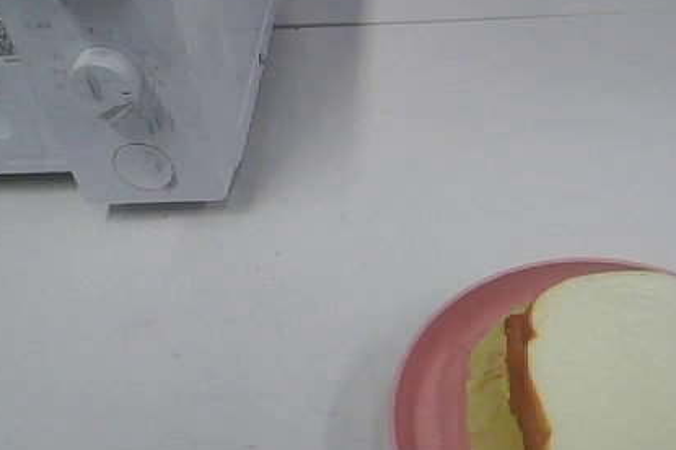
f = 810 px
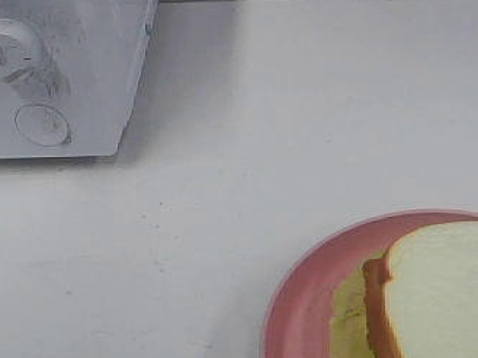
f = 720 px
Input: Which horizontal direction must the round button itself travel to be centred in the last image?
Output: Right.
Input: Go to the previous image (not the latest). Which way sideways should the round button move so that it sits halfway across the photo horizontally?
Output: Right.
